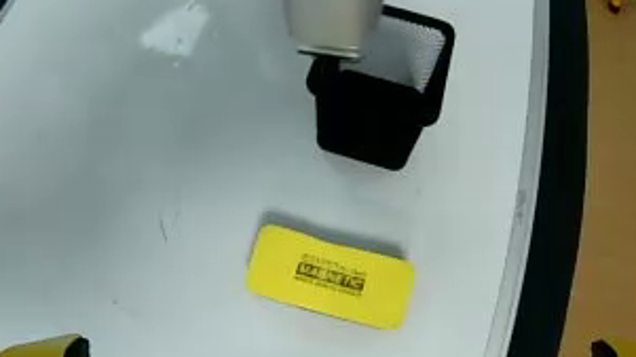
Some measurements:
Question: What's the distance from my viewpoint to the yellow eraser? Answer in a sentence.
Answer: It's 11.2 inches away.

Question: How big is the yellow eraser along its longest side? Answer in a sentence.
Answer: It's about 4.3 inches long.

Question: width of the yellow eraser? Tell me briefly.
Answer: Something like 1.8 inches.

